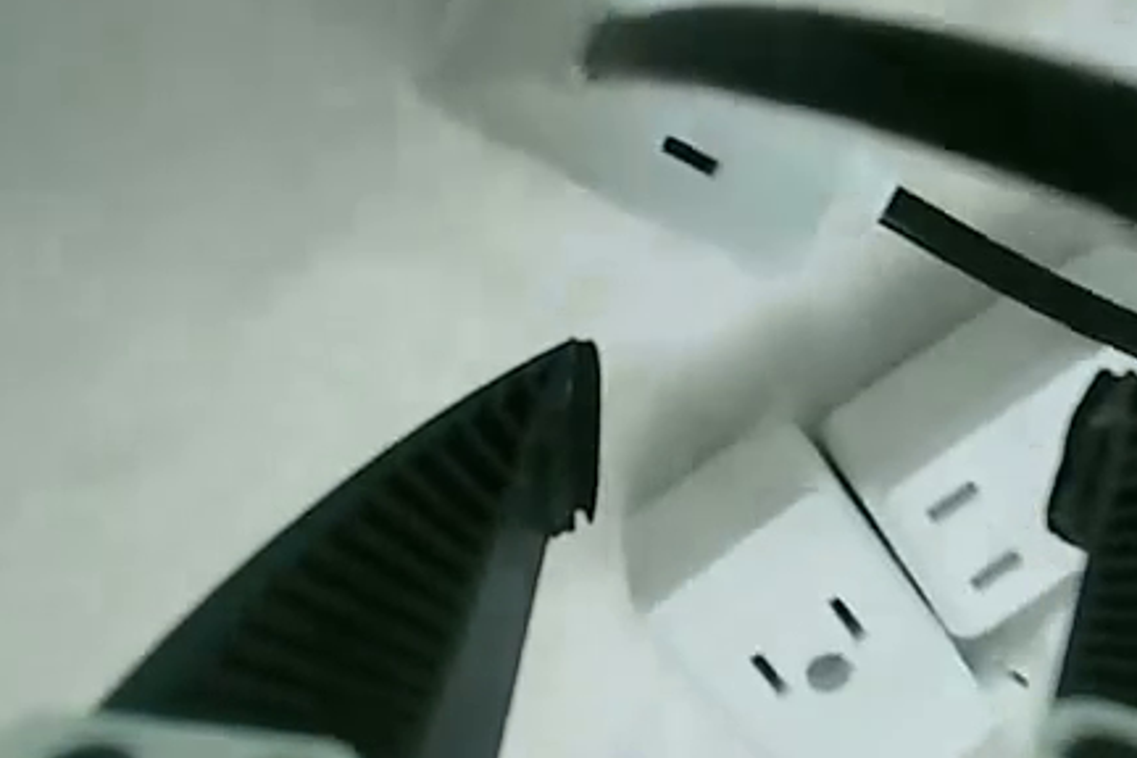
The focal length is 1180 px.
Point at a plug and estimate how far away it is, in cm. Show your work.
Pixel: (769, 590)
Endpoints: (721, 710), (906, 579)
Size in the image = √((906 − 721)² + (710 − 579)²) = 227 px
Real size ≈ 2.8 cm
Depth = focal length × real size / size in the image = 1180 × 2.8 / 227 = 14.6 cm
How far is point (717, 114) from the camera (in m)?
0.129
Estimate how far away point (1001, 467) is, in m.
0.145
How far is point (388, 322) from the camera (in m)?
0.150
